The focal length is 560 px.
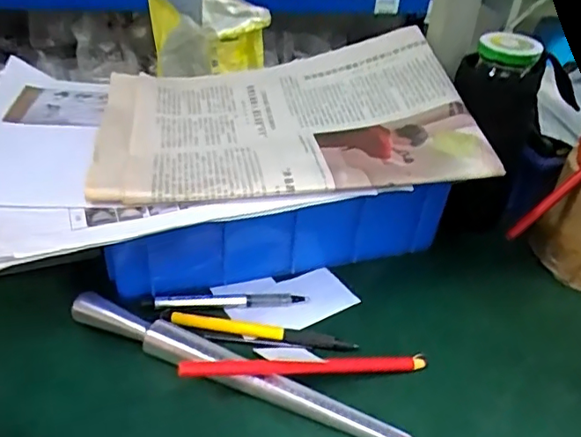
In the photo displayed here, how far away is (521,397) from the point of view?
37.1cm

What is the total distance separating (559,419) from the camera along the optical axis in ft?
1.176

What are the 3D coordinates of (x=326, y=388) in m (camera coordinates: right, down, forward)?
(0.023, 0.110, 0.362)

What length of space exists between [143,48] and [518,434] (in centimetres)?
188.8

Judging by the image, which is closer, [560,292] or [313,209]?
[313,209]

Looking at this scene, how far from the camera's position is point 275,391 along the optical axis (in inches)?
13.88

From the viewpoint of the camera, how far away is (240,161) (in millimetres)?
392

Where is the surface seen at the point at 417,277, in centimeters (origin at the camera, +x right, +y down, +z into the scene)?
(10.5, 4.8, 46.4)

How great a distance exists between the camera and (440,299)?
0.443 m

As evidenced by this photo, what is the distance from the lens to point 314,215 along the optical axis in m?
0.393

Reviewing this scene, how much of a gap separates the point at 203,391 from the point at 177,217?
114 mm

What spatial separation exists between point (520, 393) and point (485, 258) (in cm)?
14.3

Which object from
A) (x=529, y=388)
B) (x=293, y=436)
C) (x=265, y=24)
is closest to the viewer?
(x=293, y=436)

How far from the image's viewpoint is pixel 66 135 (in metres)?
0.496

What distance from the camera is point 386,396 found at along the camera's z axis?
0.365 m

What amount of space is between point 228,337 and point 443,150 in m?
0.201

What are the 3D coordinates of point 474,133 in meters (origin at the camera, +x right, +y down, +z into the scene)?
(0.132, -0.061, 0.404)

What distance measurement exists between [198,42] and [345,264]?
3.345 ft

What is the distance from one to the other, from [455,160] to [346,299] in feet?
0.434

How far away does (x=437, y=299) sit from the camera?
444mm

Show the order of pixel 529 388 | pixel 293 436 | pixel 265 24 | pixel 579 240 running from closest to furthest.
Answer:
pixel 293 436
pixel 529 388
pixel 579 240
pixel 265 24

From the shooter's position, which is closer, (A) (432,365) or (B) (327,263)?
(A) (432,365)

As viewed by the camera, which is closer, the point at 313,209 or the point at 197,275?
the point at 313,209
